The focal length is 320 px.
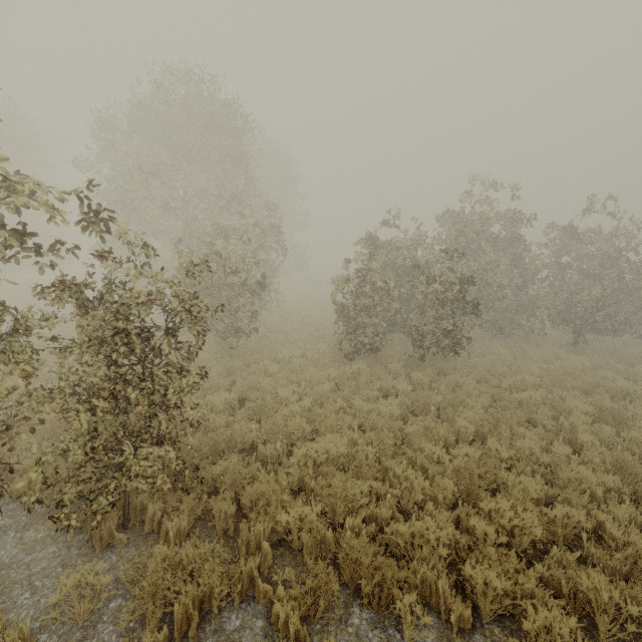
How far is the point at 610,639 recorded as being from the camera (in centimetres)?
352

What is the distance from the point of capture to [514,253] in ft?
48.4

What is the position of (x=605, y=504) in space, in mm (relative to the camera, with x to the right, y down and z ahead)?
(4931, 3175, 5566)

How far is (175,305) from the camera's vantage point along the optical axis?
391 cm

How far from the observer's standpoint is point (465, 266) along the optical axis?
14500 millimetres

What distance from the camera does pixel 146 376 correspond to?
15.3 ft

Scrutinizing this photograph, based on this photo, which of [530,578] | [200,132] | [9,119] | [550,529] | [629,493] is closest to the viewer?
[530,578]

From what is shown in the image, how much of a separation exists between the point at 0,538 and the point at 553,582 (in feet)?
23.4

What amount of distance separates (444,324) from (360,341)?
2.85 metres

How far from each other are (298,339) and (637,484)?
10991 mm

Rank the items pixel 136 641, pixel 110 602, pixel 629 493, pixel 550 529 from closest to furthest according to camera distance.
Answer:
pixel 136 641, pixel 110 602, pixel 550 529, pixel 629 493

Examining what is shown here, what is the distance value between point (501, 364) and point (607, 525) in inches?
307

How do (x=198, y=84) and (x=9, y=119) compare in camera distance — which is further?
(x=9, y=119)

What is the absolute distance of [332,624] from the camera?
344cm

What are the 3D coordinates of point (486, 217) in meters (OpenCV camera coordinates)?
(7.18, -4.52, 13.98)

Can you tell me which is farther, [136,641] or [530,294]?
[530,294]

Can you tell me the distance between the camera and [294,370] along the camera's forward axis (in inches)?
424

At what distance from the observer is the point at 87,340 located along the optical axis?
12.0 ft

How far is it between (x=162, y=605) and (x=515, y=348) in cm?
1490

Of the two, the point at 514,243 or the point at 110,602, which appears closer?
the point at 110,602

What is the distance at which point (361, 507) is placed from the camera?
5.16 metres

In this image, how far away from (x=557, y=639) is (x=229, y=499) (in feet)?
13.7

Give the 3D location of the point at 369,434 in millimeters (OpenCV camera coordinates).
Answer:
(1047, 2451, 6910)
